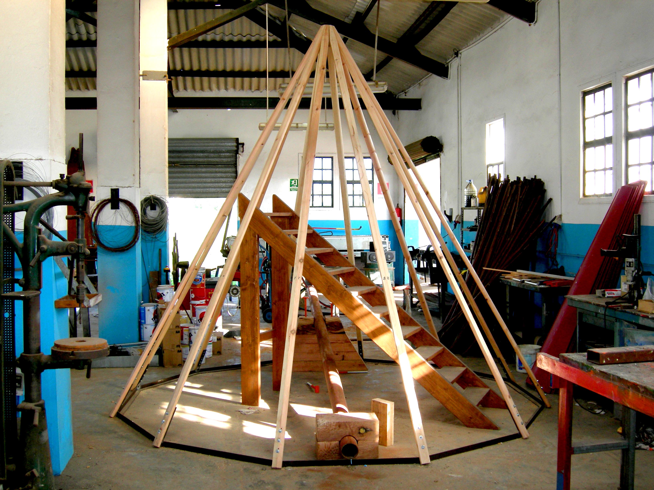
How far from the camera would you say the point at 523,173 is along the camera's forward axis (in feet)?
24.2

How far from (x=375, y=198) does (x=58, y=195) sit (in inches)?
440

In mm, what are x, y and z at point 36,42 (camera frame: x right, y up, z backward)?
(-1981, 1385, -3502)

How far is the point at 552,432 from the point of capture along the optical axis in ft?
12.8

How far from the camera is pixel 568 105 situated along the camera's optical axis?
6.29 m

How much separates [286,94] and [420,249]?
7110 millimetres

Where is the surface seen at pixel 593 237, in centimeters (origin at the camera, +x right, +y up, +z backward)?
(300, 8, -576)

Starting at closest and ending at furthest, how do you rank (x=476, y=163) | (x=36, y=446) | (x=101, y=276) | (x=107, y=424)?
(x=36, y=446)
(x=107, y=424)
(x=101, y=276)
(x=476, y=163)

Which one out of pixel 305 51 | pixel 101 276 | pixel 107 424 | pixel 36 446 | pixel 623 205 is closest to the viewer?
pixel 36 446

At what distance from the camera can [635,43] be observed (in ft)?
17.0

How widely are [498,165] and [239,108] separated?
6.37m

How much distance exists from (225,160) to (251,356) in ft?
30.1

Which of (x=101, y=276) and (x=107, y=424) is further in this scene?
(x=101, y=276)

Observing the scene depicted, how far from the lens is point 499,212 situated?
6.91 m

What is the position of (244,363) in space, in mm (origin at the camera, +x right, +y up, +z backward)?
(-724, -1046, -4504)

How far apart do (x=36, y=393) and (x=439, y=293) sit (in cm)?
651

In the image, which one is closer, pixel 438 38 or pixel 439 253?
pixel 439 253

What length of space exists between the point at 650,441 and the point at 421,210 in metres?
2.36

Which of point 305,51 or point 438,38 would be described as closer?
point 438,38

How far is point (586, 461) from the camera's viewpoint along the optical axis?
3.39 m

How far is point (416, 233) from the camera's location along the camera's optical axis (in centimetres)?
1334

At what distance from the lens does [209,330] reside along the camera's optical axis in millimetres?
5152

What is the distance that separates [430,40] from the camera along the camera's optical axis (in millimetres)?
9602
